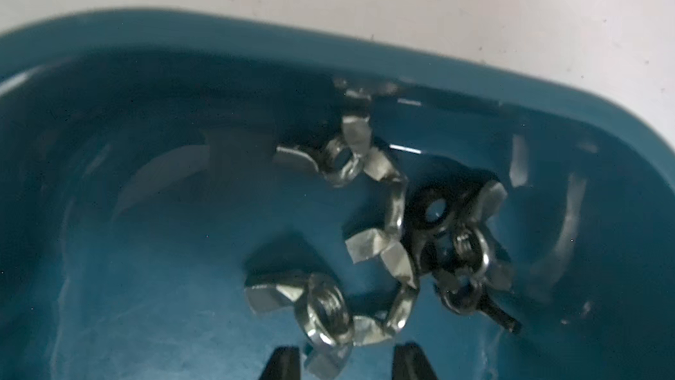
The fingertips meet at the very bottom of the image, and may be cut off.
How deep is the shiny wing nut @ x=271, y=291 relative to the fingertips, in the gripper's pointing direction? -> 0.034 m.
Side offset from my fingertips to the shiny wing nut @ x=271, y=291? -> 0.023 m to the left.
